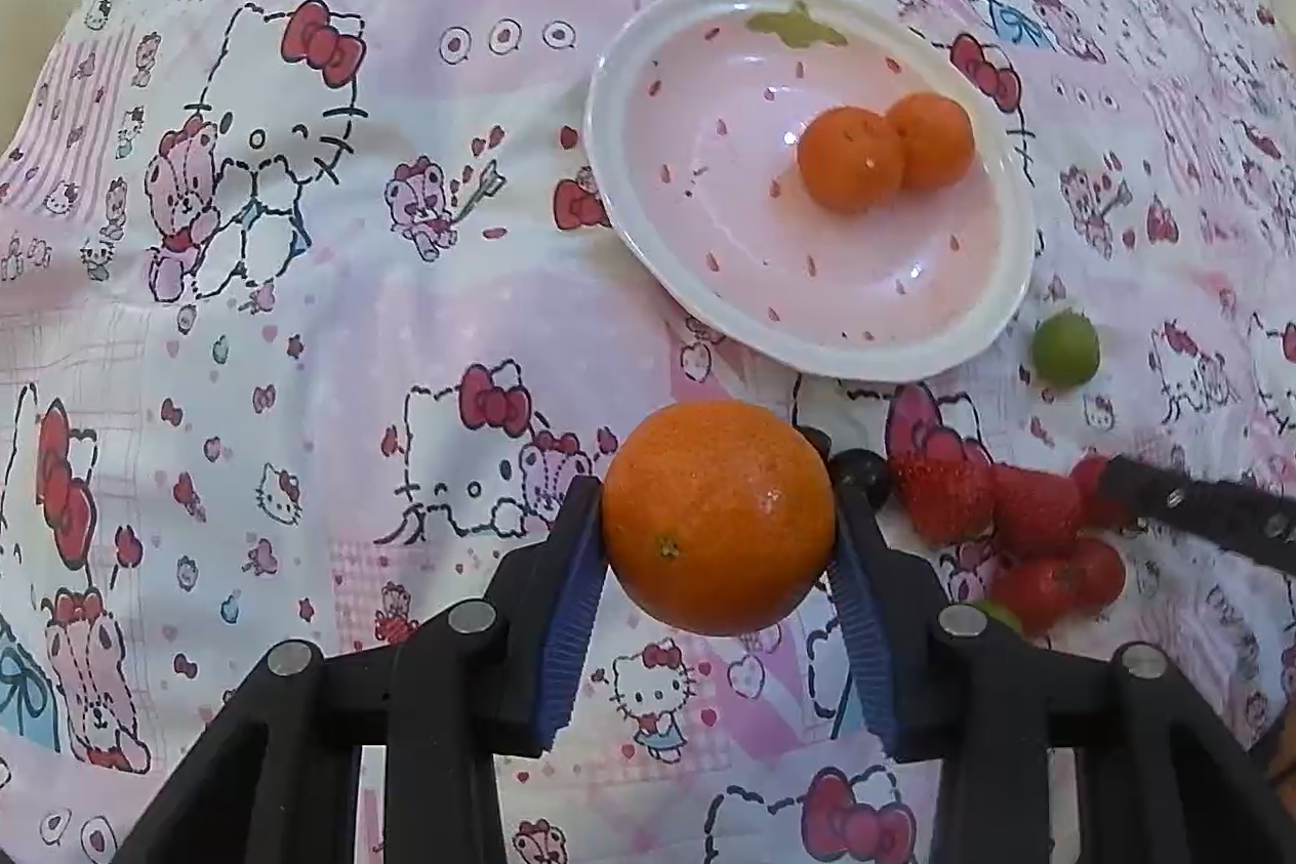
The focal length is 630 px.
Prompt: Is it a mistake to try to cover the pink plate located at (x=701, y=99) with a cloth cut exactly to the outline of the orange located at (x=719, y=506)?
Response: yes

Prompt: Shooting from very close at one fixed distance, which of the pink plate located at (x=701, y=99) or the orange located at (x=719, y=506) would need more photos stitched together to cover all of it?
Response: the pink plate

